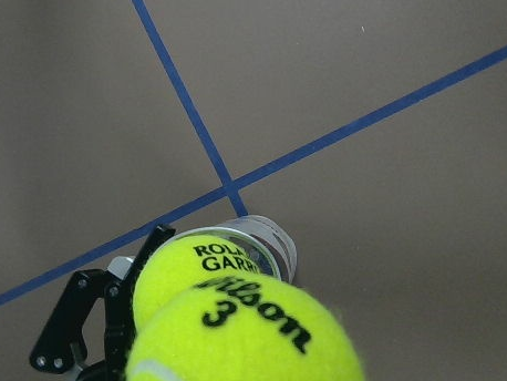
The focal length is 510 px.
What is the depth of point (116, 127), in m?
0.511
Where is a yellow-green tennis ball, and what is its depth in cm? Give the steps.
Position in the image: (241, 345)
Opposite edges: (134, 344), (351, 344)
Size in the image = 351 - 134 = 217 px
Actual size ≈ 6.0 cm
Depth = focal length * actual size / size in the image = 510 * 6.0 / 217 = 14.1 cm
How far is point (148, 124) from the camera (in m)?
0.503
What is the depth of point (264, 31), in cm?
48.4
